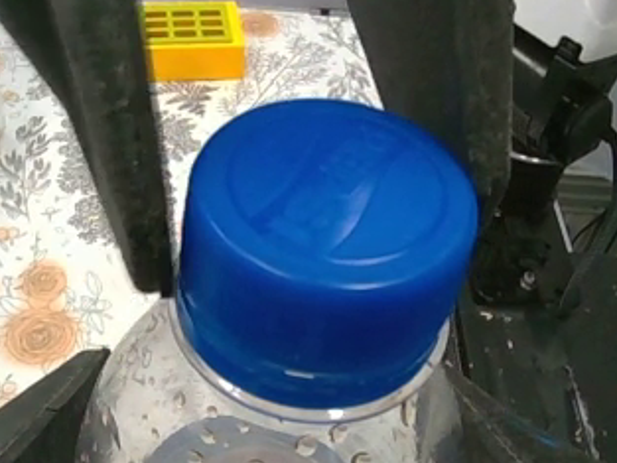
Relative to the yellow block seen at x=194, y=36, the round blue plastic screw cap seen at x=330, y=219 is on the right in the image.
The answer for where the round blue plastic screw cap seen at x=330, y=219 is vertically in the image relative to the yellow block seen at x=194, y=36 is down.
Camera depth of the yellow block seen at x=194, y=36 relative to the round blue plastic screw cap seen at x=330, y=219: farther.
